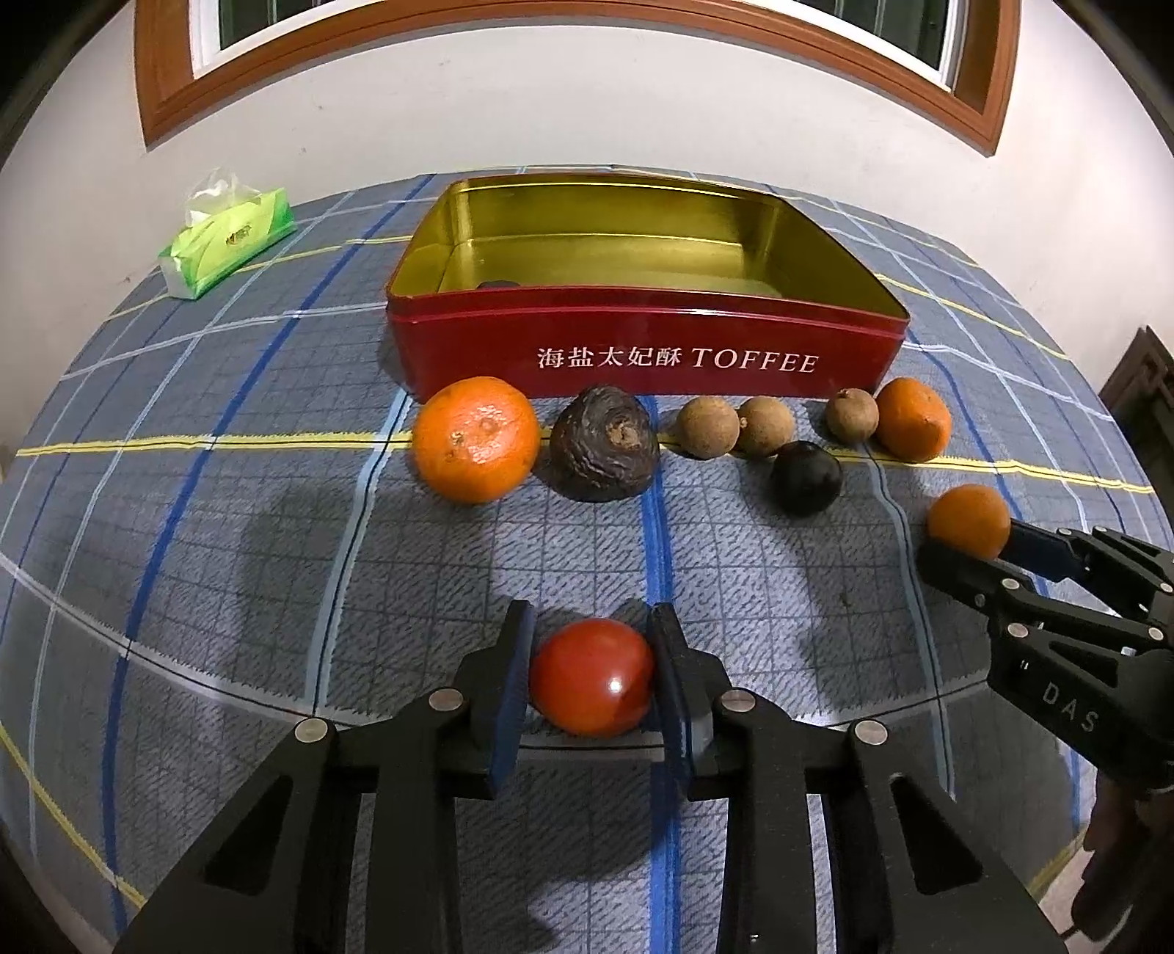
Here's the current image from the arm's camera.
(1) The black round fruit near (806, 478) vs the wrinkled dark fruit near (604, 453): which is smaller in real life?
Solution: The black round fruit.
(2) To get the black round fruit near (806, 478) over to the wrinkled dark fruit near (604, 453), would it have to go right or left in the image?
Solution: Left.
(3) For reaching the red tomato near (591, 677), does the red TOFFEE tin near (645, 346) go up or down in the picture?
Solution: Down.
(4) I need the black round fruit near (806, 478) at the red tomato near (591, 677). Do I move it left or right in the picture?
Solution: Left.
